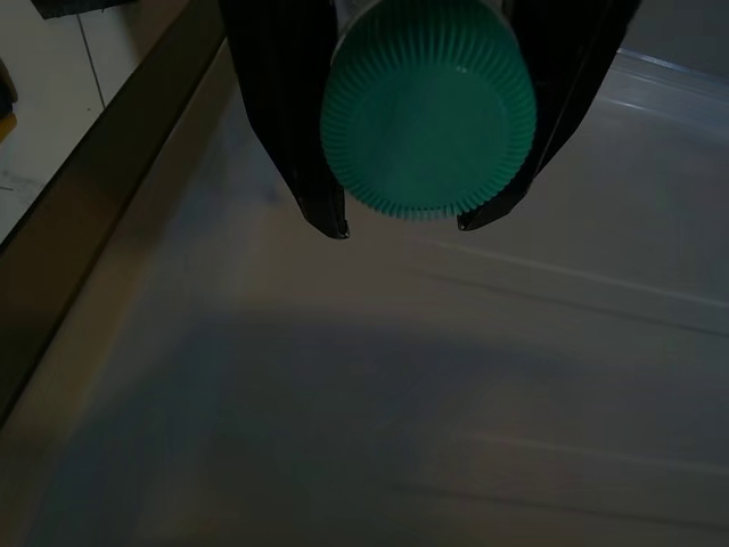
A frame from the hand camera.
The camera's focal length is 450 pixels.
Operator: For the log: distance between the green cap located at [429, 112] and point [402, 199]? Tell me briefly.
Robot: Straight-line distance, the green cap located at [429, 112] to point [402, 199]: 1.4cm.
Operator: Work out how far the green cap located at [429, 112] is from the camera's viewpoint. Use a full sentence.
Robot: The range from the camera to the green cap located at [429, 112] is 6.2cm.
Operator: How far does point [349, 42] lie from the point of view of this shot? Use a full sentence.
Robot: Relative to the camera, point [349, 42] sits at a depth of 6.2cm.
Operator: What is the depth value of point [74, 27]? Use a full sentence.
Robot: Looking through the camera, point [74, 27] is about 60.3cm away.
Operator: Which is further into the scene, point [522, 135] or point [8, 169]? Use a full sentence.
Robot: Seen from the camera, of point [522, 135] and point [8, 169] the further one is point [8, 169].
